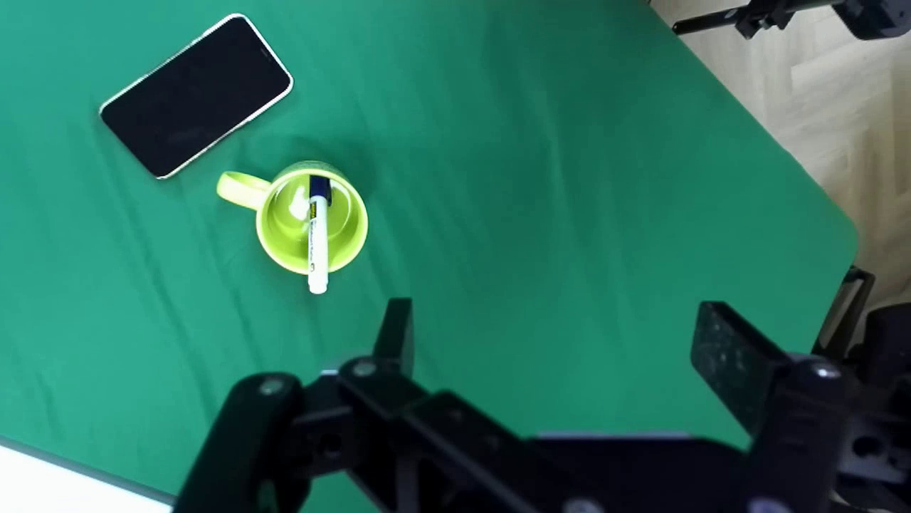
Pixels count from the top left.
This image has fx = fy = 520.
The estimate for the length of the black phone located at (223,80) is 14.8 centimeters.
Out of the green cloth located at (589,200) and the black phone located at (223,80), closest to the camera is the black phone.
